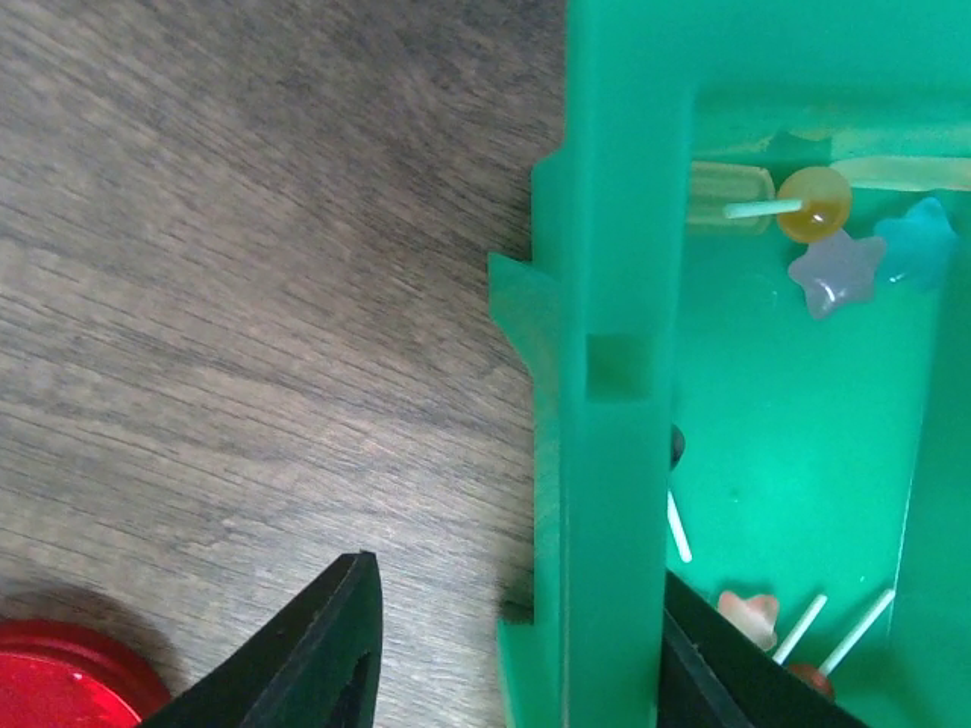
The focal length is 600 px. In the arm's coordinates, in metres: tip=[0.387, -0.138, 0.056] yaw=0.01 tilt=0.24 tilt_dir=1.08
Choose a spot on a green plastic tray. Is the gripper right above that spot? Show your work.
Green plastic tray: pixel (821, 478)
Spot straight below the gripper: (470, 469)
Offset right in the image: about 0.090 m
Offset up in the image: about -0.007 m
Image right, in the arm's axes = (cos(yaw), sin(yaw)) = (cos(0.01), sin(0.01)) = (1.000, 0.010)
Image up, in the arm's axes = (-sin(yaw), cos(yaw)) = (-0.010, 1.000)
Move = offset right * image right + offset up * image up = 0.090 * (1.000, 0.010) + (-0.007) * (-0.010, 1.000) = (0.090, -0.006) m
Goal = tip + move = (0.387, -0.138) + (0.090, -0.006) = (0.477, -0.144) m
Length of the move = sqrt(0.090^2 + (-0.006)^2) = 0.090 m
Lined up (within 0.02 m)? 0.090 >= 0.02, so no
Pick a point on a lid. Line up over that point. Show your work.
Lid: pixel (65, 674)
Spot straight below the gripper: (470, 469)
Offset right in the image: about -0.092 m
Offset up in the image: about -0.039 m
Image right, in the arm's axes = (cos(yaw), sin(yaw)) = (cos(0.01), sin(0.01)) = (1.000, 0.010)
Image up, in the arm's axes = (-sin(yaw), cos(yaw)) = (-0.010, 1.000)
Move = offset right * image right + offset up * image up = -0.092 * (1.000, 0.010) + (-0.039) * (-0.010, 1.000) = (-0.092, -0.040) m
Goal = tip + move = (0.387, -0.138) + (-0.092, -0.040) = (0.295, -0.178) m
Length of the move = sqrt((-0.092)^2 + (-0.040)^2) = 0.100 m
Lined up to begin with (within 0.02 m)? 0.100 >= 0.02, so no
